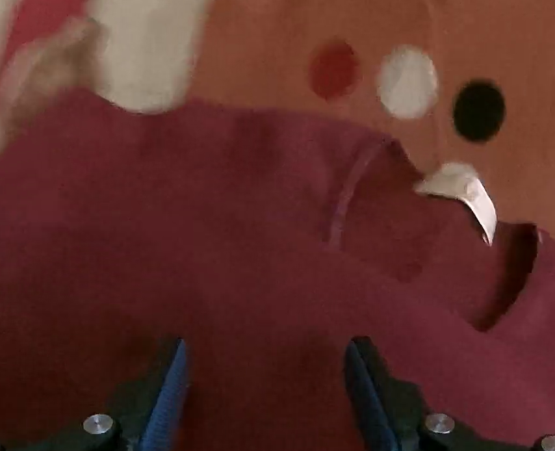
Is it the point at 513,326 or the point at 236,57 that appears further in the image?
the point at 236,57

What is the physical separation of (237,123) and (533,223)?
169 mm

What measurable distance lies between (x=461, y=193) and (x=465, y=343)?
2.88 inches

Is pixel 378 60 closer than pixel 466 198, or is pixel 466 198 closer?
pixel 466 198

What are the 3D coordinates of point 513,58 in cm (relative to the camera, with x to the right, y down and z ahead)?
(12.6, -9.0, 17.6)

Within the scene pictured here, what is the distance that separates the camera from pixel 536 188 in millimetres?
183

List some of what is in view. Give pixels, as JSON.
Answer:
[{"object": "maroon garment", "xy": [192, 253]}]

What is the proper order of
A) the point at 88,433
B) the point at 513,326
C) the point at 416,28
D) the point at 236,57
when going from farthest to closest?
1. the point at 236,57
2. the point at 416,28
3. the point at 513,326
4. the point at 88,433

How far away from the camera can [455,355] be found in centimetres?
12.6

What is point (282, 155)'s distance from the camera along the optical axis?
19.6 centimetres

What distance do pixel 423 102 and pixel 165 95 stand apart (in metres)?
0.158

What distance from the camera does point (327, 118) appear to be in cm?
20.9

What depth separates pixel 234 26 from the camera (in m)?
0.223

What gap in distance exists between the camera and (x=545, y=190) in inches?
7.13

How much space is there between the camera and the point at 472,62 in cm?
18.6

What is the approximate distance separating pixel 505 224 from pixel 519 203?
0.018 metres

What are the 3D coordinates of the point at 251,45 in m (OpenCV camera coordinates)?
(-0.014, -0.107, 0.224)

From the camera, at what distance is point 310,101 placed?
22.2 cm
